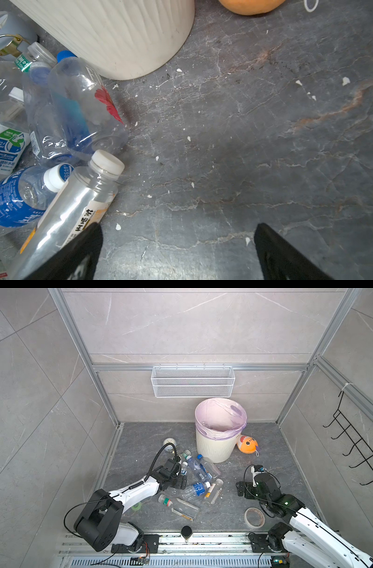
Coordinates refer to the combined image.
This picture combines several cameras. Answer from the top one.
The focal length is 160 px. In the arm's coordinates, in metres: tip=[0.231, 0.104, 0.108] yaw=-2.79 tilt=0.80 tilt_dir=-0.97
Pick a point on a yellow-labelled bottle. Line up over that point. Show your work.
Yellow-labelled bottle: at (71, 210)
Where the gripper would land: (197, 210)
Gap right in the picture ~ -0.126 m
Gap up in the picture ~ 0.004 m
Picture right, in the arm's axes = (cos(yaw), sin(yaw)) = (cos(-2.79), sin(-2.79)) = (-0.939, -0.344)
Picture up, in the arm's axes = (-sin(yaw), cos(yaw)) = (0.344, -0.939)
Move = gap right * picture right + gap up * picture up = -0.126 * (-0.939, -0.344) + 0.004 * (0.344, -0.939) = (0.120, 0.040) m
Goal = tip + move = (0.231, 0.104) + (0.120, 0.040) = (0.351, 0.144) m
Distance to move = sqrt(0.120**2 + 0.040**2) = 0.126 m
Lined up before moving (within 0.02 m)? 0.126 >= 0.02, so no
